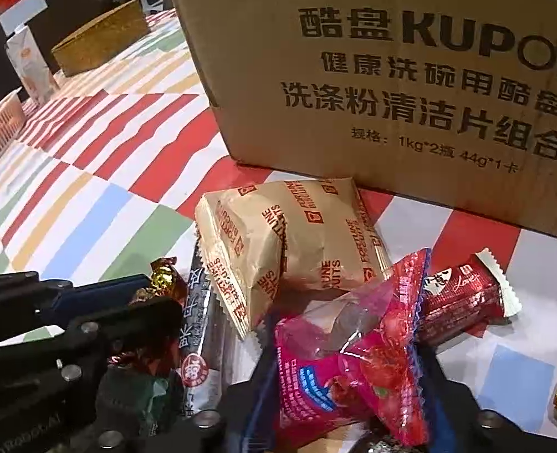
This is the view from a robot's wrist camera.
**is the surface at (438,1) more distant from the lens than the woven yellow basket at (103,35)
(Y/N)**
N

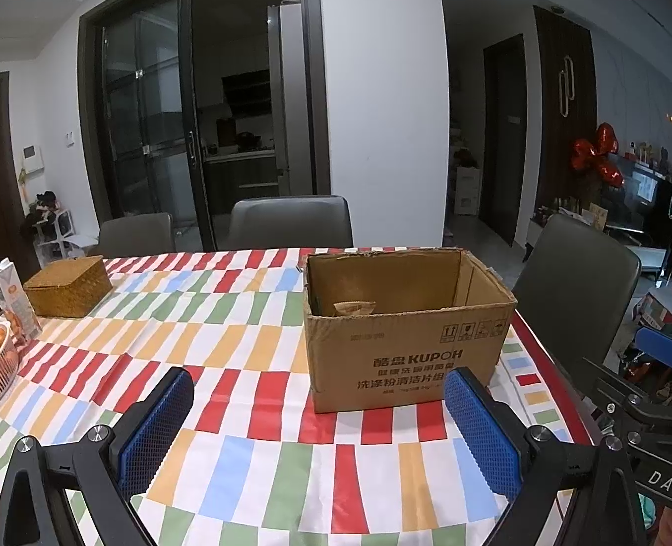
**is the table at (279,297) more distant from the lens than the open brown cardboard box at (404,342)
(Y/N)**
Y

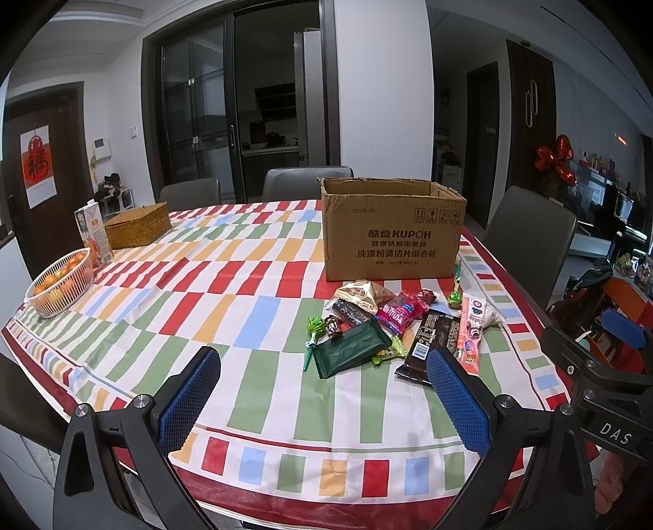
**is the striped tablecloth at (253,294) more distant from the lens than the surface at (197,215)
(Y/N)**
N

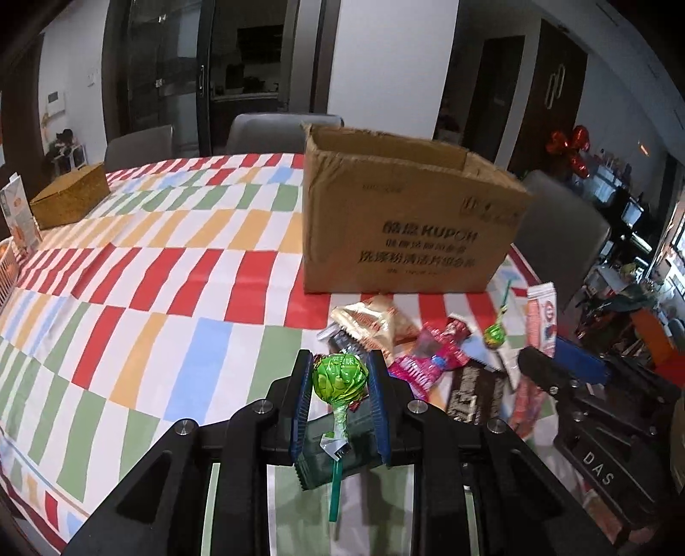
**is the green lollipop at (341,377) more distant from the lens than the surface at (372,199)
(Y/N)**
N

